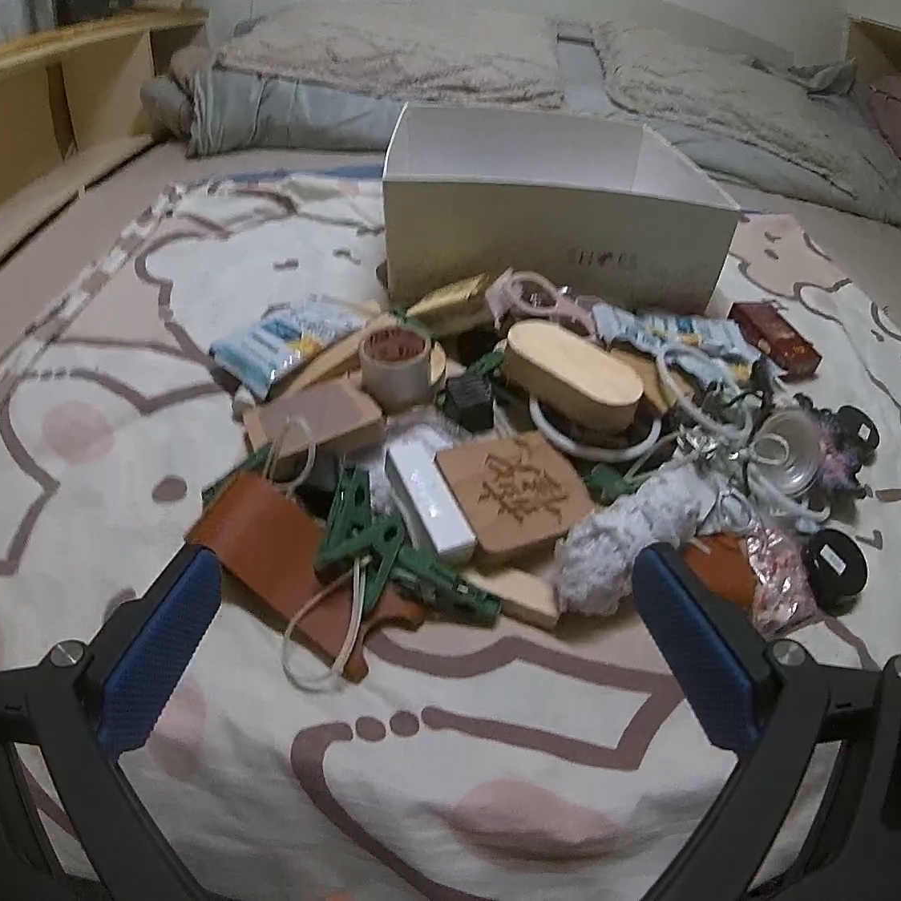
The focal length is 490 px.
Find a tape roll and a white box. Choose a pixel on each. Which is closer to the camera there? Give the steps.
Tape roll: pixel (397, 353), depth ≈ 29.9 cm
White box: pixel (594, 204), depth ≈ 34.0 cm
Comparison: 29.9 < 34.0
Answer: tape roll
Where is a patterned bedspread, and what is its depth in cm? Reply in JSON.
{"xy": [509, 761], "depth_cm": 15.4}
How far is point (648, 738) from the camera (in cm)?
15.6
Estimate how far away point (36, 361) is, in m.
0.300
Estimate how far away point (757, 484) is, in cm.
23.4
